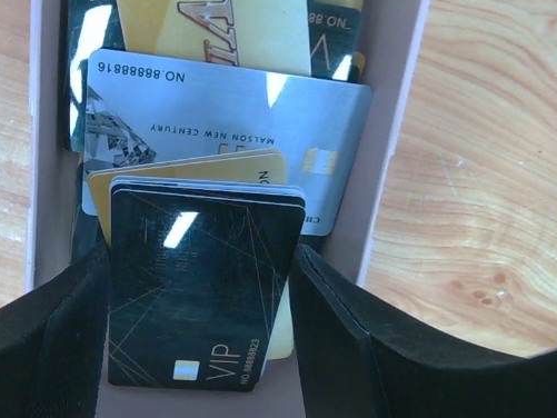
To move the white oval dish at (47, 142) toward the frame edge it is already nearest, should the wrist yaw right or left?
Right.
Which image direction, right or left, takes a centred tool toward the white oval dish at (47, 142)?
Left.
